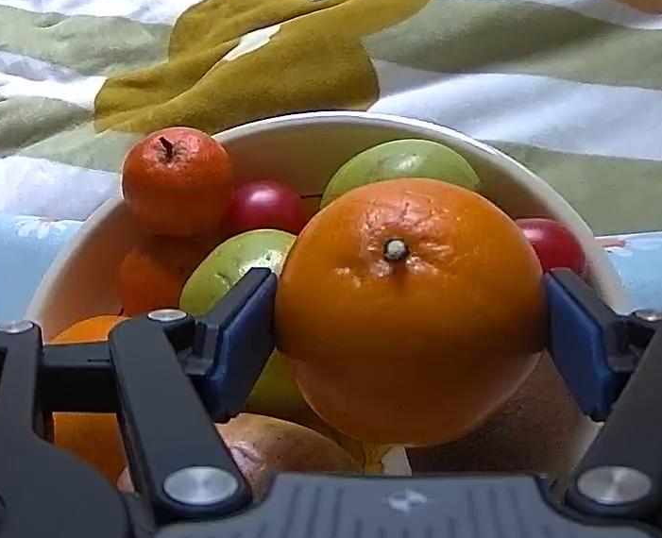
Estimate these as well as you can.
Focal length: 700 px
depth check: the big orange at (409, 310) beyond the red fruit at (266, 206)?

no

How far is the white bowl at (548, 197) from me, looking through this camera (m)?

0.22 m

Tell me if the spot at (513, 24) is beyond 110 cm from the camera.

no

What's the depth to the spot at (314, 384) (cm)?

13 cm

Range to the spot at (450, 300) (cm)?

12 cm

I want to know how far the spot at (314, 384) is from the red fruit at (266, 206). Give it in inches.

5 in

